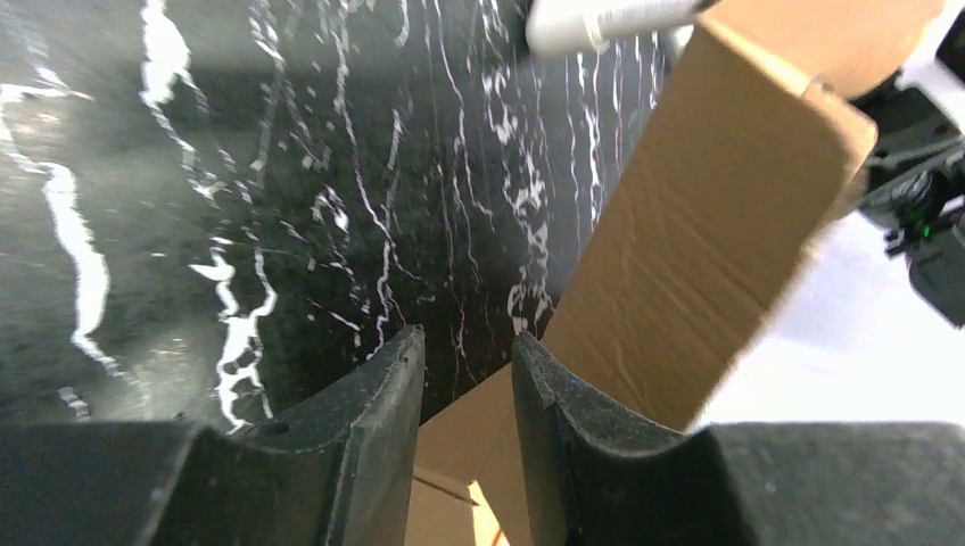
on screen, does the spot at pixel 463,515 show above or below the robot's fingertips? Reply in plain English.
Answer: In the frame, the spot at pixel 463,515 is below the robot's fingertips.
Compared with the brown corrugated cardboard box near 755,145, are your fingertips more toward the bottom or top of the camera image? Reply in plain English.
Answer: The fingertips are nearer the bottom of the camera image than the brown corrugated cardboard box near 755,145.
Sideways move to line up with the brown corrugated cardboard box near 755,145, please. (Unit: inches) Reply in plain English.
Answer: The lateral offset of the brown corrugated cardboard box near 755,145 from the gripper fingertips is 2.8 in to the right.
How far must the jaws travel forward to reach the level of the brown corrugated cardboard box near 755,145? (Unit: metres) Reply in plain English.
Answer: The approach-axis offset between the TCP and the brown corrugated cardboard box near 755,145 is 0.020 m.
